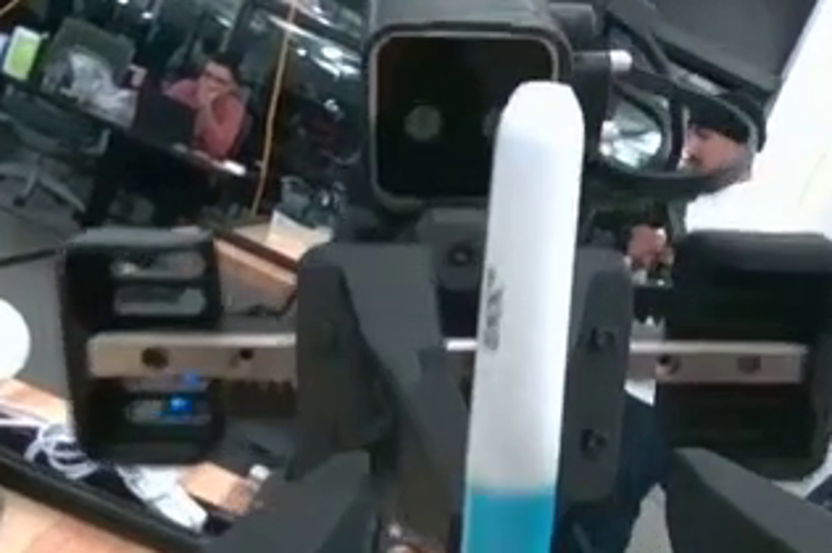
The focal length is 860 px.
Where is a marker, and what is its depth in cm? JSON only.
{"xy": [525, 285], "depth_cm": 10.0}
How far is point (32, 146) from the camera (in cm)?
445.0
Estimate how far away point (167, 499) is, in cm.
66.0
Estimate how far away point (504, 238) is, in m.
0.101
